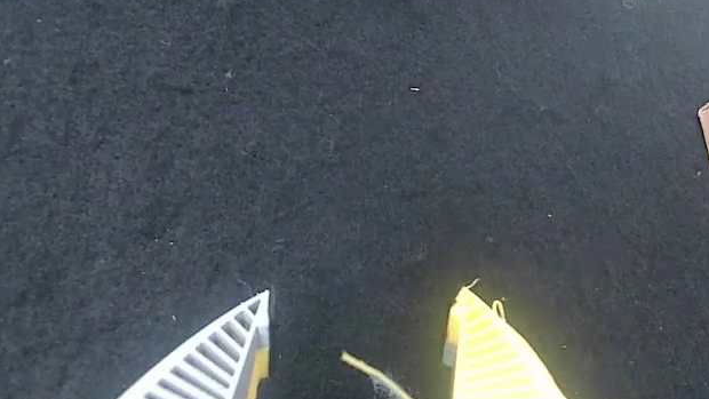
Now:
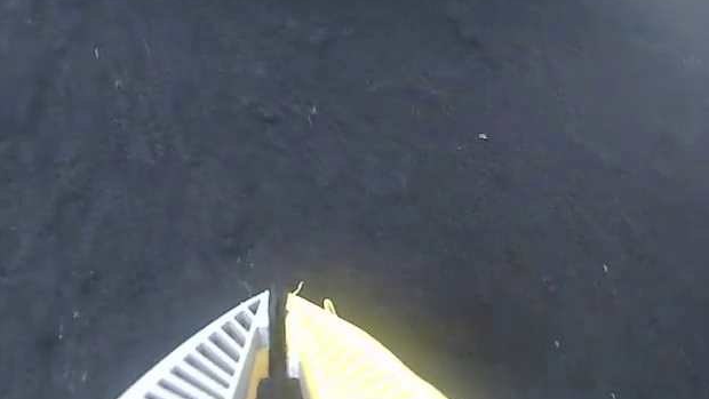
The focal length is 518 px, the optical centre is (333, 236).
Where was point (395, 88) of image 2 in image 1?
[318, 50]
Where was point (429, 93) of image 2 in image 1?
[356, 53]
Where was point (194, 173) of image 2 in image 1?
[98, 154]
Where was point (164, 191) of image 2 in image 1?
[63, 177]
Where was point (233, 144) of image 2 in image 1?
[141, 121]
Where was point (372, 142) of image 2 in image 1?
[296, 109]
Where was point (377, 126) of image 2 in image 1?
[301, 91]
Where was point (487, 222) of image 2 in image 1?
[425, 184]
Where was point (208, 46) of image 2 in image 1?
[107, 17]
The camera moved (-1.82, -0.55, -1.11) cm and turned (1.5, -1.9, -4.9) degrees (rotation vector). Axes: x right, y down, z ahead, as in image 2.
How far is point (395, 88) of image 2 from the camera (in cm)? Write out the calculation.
Same point in image 1: (318, 50)
Lens distortion: small
With the camera's turn undone = (318, 50) rotated by (-1.5, 1.9, 4.9) degrees = (350, 65)
Disparity in x = 350 - 395 = -45 px
Pixels from centre = 350 - 333 = 17 px
Depth = (focal length × move right - pixels from centre × move ahead) / disparity = (518 × (-1.82) - 17 × (-1.11)) / (-45) = (-942.76 - (-18.87)) / (-45) = -923.89 / (-45) = 20.5 cm
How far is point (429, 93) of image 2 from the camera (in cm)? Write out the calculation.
Same point in image 1: (356, 53)
Lens distortion: small
With the camera's turn undone = (356, 53) rotated by (-1.5, 1.9, 4.9) degrees = (388, 71)
Disparity in x = 388 - 429 = -41 px
Pixels from centre = 388 - 333 = 55 px
Depth = (focal length × move right - pixels from centre × move ahead) / disparity = (518 × (-1.82) - 55 × (-1.11)) / (-41) = (-942.76 - (-61.05)) / (-41) = -881.71 / (-41) = 21.5 cm
